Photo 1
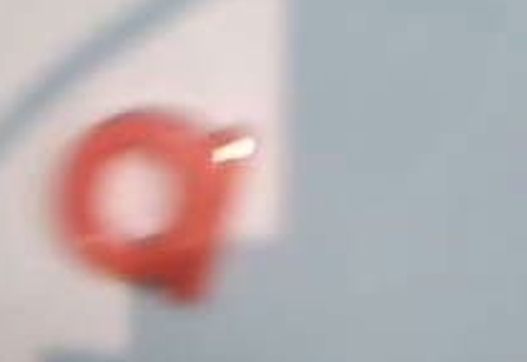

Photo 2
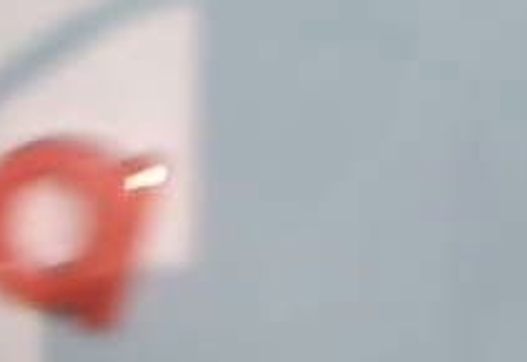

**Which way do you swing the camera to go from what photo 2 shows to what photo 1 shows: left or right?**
Left

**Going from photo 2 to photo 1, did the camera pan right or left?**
Left

